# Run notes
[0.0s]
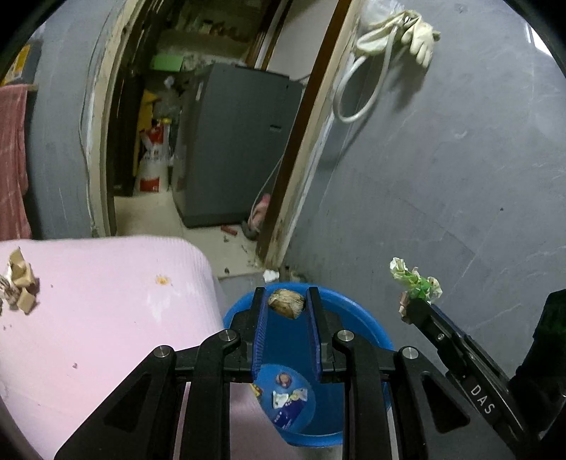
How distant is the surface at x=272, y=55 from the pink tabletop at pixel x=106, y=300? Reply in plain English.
Roughly 1829 millimeters in a straight line.
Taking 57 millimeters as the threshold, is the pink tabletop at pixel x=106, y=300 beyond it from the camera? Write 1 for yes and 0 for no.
1
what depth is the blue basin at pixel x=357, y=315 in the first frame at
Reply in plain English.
It's roughly 353 millimeters from the lens.
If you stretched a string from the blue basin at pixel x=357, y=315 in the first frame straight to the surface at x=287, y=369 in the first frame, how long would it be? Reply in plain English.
I get 263 millimeters.
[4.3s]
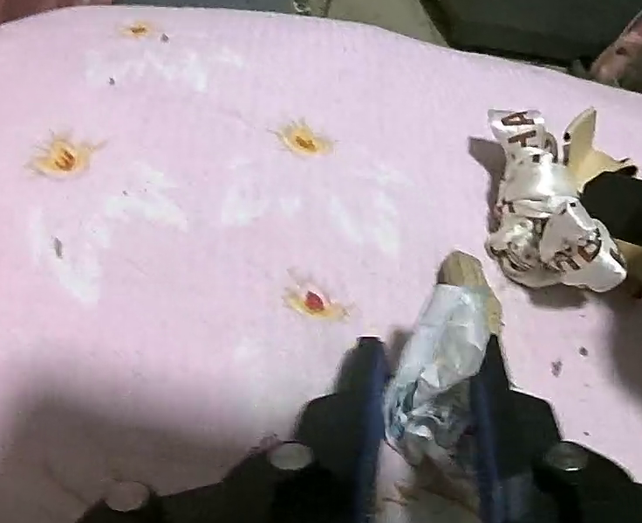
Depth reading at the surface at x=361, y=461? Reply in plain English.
83 millimeters.
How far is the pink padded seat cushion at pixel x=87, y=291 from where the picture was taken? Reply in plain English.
Roughly 111 millimeters.
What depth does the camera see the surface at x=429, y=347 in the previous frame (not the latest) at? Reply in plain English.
Somewhere near 493 millimeters.
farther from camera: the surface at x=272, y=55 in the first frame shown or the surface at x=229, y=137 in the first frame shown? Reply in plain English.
The surface at x=272, y=55 in the first frame shown is more distant.
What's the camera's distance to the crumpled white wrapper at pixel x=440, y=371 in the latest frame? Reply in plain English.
Maybe 110 millimeters.
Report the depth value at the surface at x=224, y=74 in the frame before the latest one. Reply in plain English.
Roughly 701 millimeters from the viewpoint.
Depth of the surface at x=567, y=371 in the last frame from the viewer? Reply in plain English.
132 millimeters, roughly.
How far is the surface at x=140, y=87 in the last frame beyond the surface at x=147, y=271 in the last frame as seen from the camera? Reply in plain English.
It's 26 millimeters farther away.
